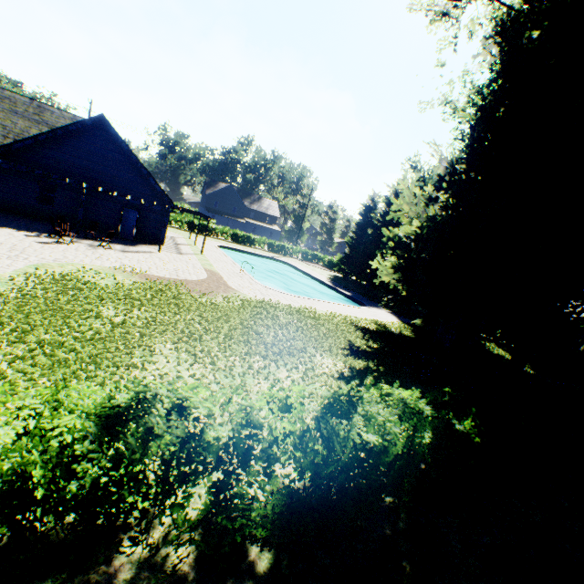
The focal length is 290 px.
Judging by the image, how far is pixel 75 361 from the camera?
630 centimetres

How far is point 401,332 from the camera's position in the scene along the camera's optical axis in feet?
59.7

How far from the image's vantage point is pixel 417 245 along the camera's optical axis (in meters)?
14.2

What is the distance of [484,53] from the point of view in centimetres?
1605

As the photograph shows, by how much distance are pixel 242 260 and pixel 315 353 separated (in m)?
28.9

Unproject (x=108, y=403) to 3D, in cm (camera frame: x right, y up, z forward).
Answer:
(-196, -119, 312)

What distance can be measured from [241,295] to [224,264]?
344 inches

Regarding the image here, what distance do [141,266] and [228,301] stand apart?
5531 millimetres

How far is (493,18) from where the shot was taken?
13047mm

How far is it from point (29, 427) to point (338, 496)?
373 cm

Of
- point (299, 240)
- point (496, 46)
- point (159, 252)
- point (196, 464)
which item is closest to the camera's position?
point (196, 464)

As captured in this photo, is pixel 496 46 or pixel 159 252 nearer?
pixel 496 46

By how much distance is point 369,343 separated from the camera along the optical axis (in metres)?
13.7

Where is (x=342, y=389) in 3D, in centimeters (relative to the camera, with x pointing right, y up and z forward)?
(87, -167, 501)

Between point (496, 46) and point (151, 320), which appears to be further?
point (496, 46)

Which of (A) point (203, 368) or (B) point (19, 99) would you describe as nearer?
(A) point (203, 368)

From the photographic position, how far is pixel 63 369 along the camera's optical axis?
596 cm

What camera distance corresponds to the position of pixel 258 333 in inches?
432

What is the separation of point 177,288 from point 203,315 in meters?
3.18

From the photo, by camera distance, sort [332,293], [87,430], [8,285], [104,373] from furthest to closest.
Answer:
[332,293]
[8,285]
[104,373]
[87,430]

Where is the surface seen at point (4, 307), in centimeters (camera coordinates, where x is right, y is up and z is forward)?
(-744, -41, 754)

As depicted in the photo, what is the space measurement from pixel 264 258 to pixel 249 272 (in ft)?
8.81

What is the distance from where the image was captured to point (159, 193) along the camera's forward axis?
2239cm
